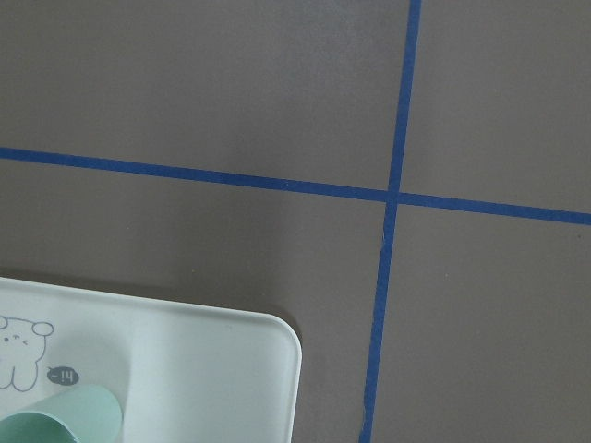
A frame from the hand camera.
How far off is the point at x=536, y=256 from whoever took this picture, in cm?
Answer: Approximately 36.9 cm
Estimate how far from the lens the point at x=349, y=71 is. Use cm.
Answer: Approximately 37.8 cm
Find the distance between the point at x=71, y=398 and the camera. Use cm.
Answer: Approximately 33.2 cm
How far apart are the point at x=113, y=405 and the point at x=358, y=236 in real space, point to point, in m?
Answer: Approximately 0.254 m
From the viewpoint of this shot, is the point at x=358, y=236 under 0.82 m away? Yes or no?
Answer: Yes
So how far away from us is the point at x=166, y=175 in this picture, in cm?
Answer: Approximately 37.9 cm
